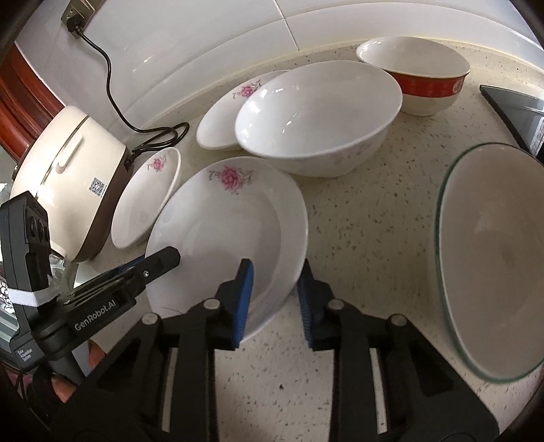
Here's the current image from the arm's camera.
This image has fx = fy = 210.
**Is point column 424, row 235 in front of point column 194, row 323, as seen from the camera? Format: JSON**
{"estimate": false}

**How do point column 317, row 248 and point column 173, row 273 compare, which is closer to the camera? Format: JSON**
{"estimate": "point column 317, row 248"}

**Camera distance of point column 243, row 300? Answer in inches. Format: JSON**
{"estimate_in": 3.4}

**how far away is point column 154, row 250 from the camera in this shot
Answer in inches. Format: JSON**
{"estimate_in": 6.3}

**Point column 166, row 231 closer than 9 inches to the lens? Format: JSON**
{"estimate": true}

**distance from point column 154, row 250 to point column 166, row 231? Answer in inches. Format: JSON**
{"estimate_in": 0.8}

